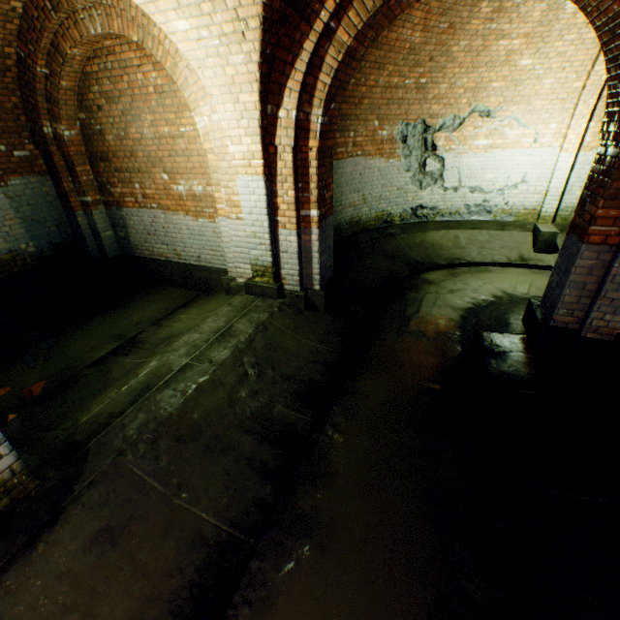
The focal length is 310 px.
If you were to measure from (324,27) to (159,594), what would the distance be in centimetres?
528

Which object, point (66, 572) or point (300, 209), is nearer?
point (66, 572)

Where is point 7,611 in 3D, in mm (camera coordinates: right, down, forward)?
(-1844, 1839, 1889)

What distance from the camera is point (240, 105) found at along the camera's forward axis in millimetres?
3844

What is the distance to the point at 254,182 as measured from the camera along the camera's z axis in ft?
14.3

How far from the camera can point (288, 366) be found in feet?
13.4

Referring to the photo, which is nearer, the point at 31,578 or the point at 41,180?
the point at 31,578

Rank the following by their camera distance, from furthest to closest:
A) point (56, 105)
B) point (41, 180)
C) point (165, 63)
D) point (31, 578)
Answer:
point (41, 180), point (56, 105), point (165, 63), point (31, 578)

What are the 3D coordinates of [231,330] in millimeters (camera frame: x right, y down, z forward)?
(-1108, 292, 4352)

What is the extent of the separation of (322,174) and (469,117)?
16.1 ft

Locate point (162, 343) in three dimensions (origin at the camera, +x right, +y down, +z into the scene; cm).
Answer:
(-219, 50, 461)

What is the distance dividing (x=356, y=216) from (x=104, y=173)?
17.4ft

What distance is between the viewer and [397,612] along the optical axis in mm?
2115

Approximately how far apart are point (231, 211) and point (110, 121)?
298 centimetres

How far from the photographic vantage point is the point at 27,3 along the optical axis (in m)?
4.53

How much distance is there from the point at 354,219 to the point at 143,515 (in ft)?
21.4

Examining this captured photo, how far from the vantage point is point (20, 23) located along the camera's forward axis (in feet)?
15.5

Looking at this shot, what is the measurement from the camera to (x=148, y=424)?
2973 mm

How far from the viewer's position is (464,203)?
7.98 metres

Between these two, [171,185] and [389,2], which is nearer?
[389,2]

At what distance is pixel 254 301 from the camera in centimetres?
508

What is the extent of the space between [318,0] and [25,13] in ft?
15.4

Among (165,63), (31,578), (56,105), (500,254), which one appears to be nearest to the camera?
(31,578)
